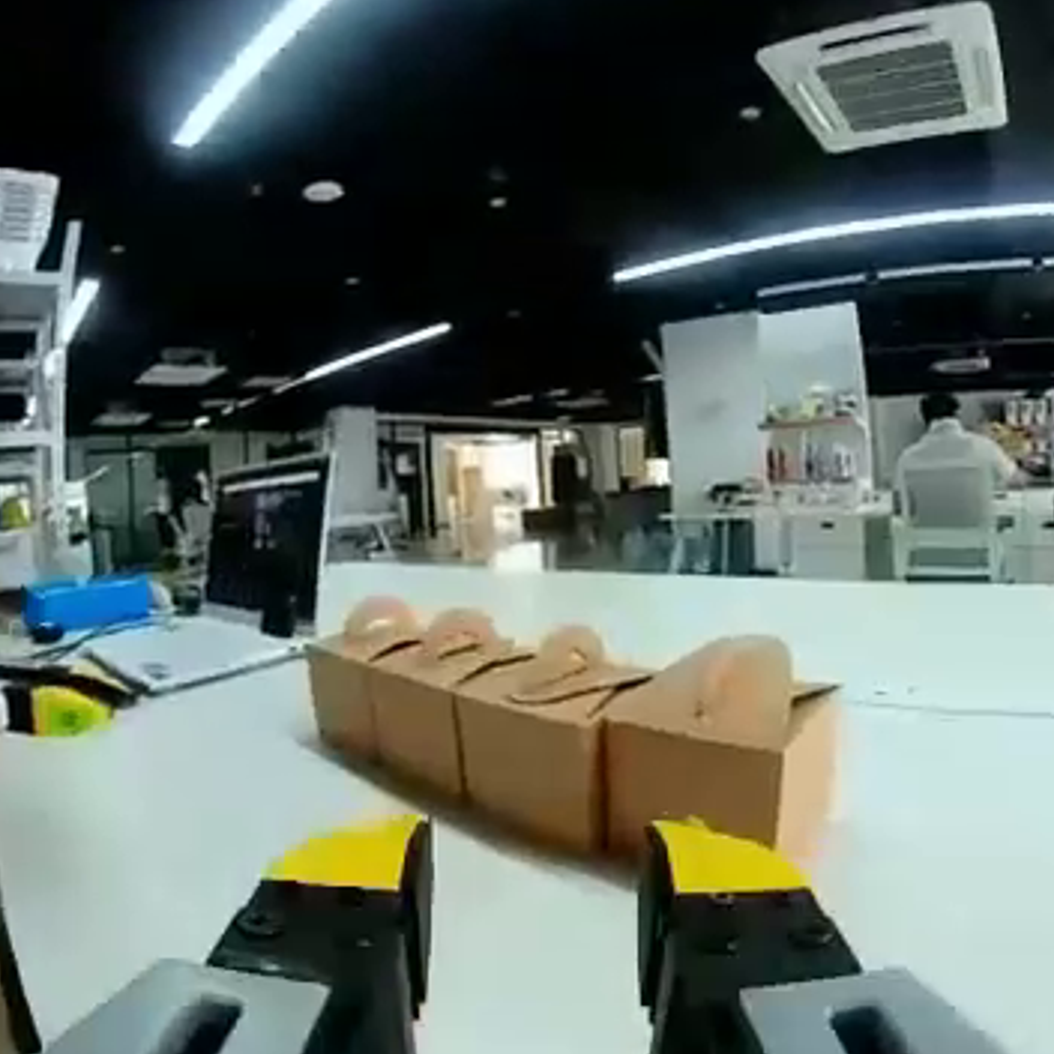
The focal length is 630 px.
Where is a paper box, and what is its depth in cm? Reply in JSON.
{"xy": [414, 684], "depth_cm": 39.3}
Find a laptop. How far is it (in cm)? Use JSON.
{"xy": [267, 510], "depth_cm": 87.2}
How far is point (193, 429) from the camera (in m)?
5.247
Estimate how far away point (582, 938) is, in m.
0.240
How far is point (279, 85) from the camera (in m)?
1.992
